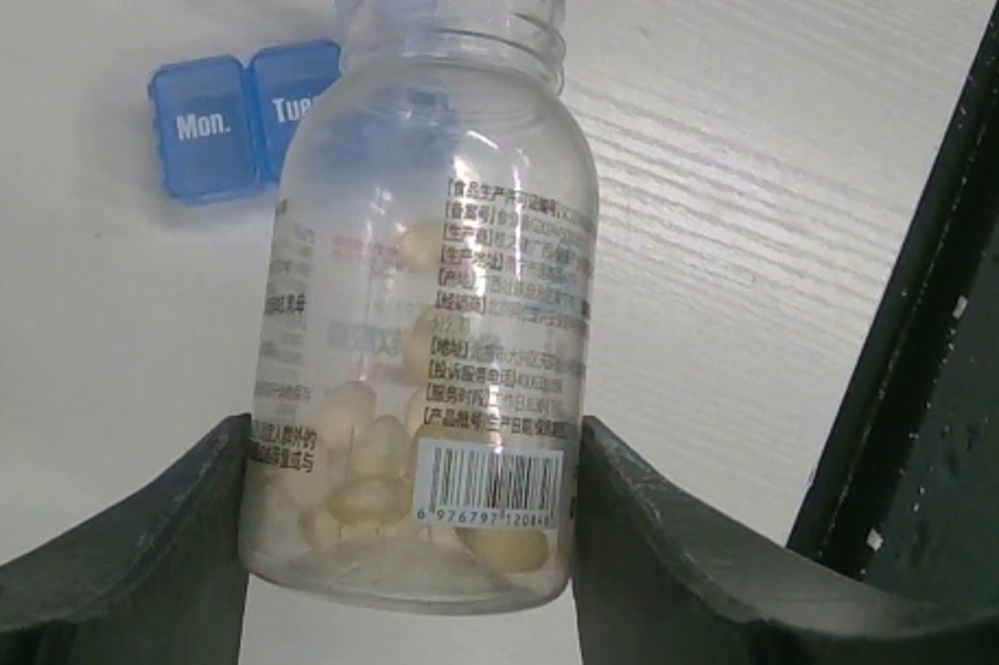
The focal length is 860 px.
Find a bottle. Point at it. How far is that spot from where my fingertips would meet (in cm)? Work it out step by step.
Where the fingertips would meet: pixel (416, 436), depth: about 14.9 cm
Bottle: pixel (427, 296), depth: about 11.6 cm
Forward = object depth - fingertip depth = 11.6 - 14.9 = -3.3 cm
Right of the fingertips: about 0.2 cm
Down from the fingertips: about -2.3 cm
Distance = sqrt(forward^2 + right^2 + down^2) = sqrt((-3.3)^2 + 0.2^2 + (-2.3)^2) = 4.0 cm
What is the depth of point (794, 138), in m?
0.268
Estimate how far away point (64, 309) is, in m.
0.260
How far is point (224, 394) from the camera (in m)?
0.259
